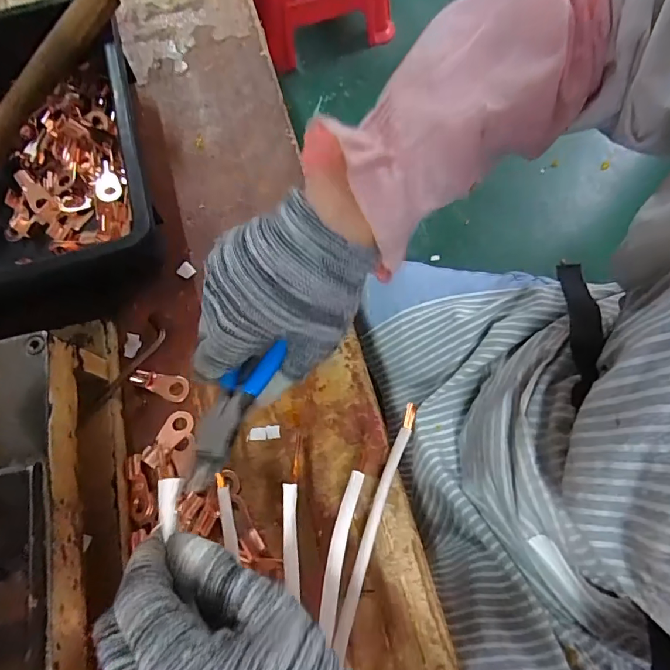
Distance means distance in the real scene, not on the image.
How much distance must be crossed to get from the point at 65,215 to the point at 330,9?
104.0 centimetres

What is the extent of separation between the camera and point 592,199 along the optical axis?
3.431 ft

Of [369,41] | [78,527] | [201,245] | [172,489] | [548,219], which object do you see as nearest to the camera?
[172,489]

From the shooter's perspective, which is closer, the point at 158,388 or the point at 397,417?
the point at 158,388

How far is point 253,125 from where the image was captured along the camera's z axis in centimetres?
40.5

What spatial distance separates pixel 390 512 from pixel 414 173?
20.9 cm

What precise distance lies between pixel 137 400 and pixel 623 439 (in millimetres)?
309

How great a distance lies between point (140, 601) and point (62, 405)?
13.1 cm

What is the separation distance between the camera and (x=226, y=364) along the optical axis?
24.8 cm

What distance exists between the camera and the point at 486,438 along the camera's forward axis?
40.4 centimetres

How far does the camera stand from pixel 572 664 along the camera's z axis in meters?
0.361

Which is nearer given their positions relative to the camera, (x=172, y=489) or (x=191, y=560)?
(x=191, y=560)

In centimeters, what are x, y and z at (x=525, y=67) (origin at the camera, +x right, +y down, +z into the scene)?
(9.8, -13.7, 23.8)

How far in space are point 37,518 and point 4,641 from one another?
5.2 cm

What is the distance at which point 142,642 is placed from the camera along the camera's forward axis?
17.3cm

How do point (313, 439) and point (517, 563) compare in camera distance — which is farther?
point (517, 563)

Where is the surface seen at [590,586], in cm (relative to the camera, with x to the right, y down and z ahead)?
(18.6, 18.3, 33.8)

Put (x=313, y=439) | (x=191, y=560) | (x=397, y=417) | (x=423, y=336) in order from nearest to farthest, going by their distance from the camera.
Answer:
(x=191, y=560) → (x=313, y=439) → (x=423, y=336) → (x=397, y=417)

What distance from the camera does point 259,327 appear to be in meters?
0.232

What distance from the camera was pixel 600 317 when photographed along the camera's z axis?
0.390 m

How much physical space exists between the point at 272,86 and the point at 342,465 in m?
0.335

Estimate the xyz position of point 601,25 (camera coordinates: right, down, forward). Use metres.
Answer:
(0.141, -0.163, 0.245)

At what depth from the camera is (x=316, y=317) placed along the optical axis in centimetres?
23.6
